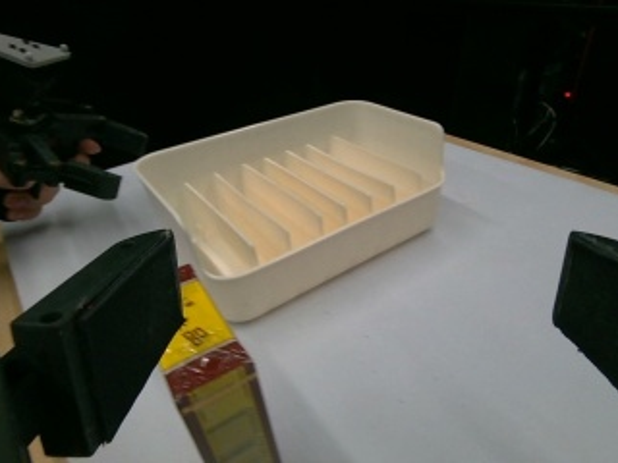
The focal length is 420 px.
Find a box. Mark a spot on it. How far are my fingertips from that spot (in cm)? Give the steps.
Where the fingertips would meet: at (362, 255), depth ≈ 11.2 cm
Box: at (213, 386), depth ≈ 11.7 cm
Ahead = object depth - fingertip depth = 11.7 - 11.2 = 0.5 cm
Right of the fingertips ≈ -4.1 cm
Down from the fingertips ≈ 3.7 cm
Total distance = √(ahead² + right² + down²) = √(0.5² + (-4.1)² + 3.7²) = 5.5 cm
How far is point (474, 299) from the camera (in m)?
0.307
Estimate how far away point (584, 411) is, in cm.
23.0
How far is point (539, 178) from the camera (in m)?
0.459
